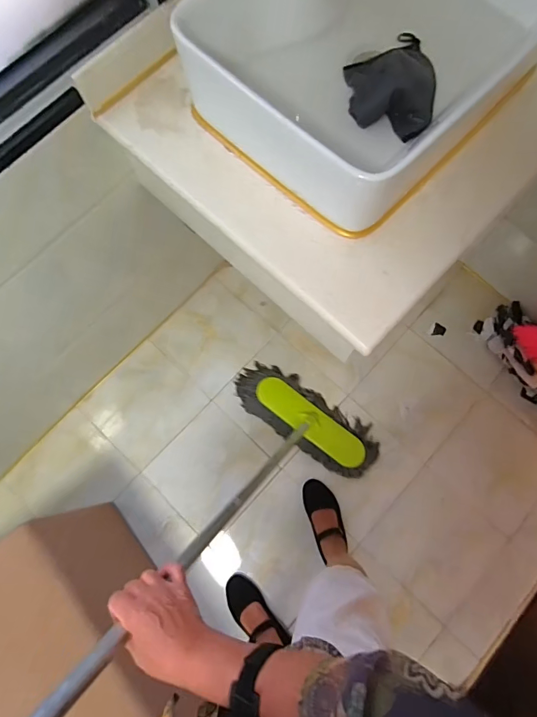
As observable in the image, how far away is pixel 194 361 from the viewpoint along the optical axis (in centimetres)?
132.6

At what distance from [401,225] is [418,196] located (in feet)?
0.173

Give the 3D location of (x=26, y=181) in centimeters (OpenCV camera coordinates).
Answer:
(-39.3, -28.8, 67.5)

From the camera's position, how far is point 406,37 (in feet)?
2.064

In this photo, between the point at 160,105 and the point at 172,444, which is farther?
the point at 172,444

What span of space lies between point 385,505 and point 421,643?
345 mm

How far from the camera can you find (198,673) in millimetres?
423

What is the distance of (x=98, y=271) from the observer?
0.929 metres

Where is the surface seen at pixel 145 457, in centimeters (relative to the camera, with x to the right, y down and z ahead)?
(-36.8, 29.4, 123.6)

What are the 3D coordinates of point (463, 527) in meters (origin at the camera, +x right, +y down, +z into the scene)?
(0.564, 0.489, 1.184)

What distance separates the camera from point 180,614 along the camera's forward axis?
0.480 m

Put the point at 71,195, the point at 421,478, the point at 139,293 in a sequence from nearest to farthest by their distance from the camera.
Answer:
the point at 71,195 < the point at 139,293 < the point at 421,478

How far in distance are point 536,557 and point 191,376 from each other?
3.754 feet

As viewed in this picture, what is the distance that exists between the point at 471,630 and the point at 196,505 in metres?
0.818

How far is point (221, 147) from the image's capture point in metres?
0.629

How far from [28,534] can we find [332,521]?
0.736 metres

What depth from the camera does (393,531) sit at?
118.0cm

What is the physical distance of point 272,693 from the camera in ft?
1.263

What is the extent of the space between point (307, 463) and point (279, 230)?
0.798 m

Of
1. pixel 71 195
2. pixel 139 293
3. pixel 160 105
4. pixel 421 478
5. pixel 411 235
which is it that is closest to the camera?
pixel 411 235

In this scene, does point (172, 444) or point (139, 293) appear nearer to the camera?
point (139, 293)

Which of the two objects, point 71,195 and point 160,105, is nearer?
point 160,105

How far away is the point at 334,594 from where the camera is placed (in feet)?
2.310
